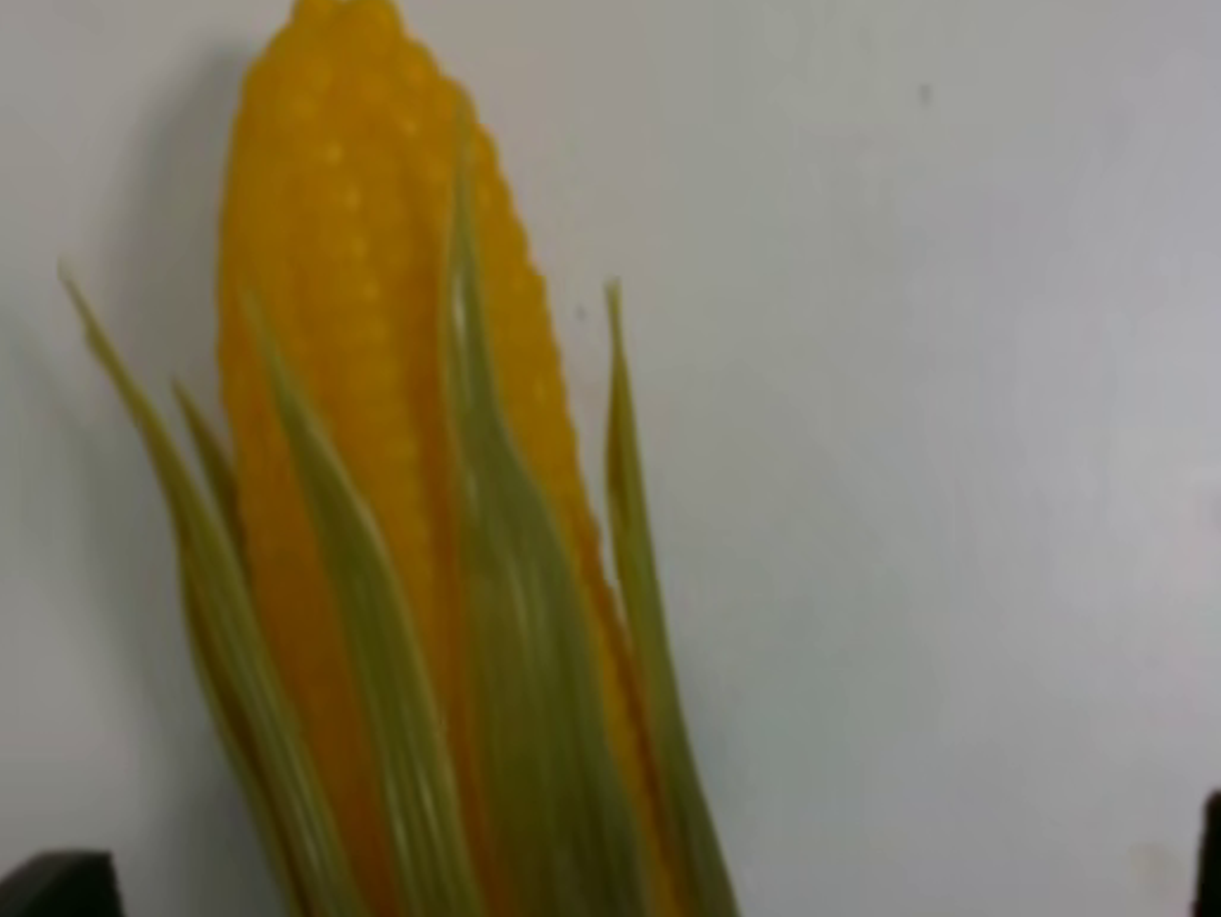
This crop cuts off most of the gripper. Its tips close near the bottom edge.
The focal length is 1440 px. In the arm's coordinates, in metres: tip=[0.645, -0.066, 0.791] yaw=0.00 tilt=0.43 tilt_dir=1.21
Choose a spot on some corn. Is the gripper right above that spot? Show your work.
Corn: at (438, 661)
Spot straight below the gripper: (618, 864)
Error right in the picture ~ -0.017 m
Error up in the picture ~ 0.020 m
Picture right, in the arm's axes = (cos(yaw), sin(yaw)) = (cos(0.00), sin(0.00)) = (1.000, 0.000)
Picture up, in the arm's axes = (-sin(yaw), cos(yaw)) = (0.000, 1.000)
Move = error right * picture right + error up * picture up = -0.017 * (1.000, 0.000) + 0.020 * (0.000, 1.000) = (-0.017, 0.020) m
Goal = tip + move = (0.645, -0.066) + (-0.017, 0.020) = (0.628, -0.046) m
Distance to move = sqrt((-0.017)**2 + 0.020**2) = 0.026 m
Lined up (within 0.02 m)? 0.026 >= 0.02, so no
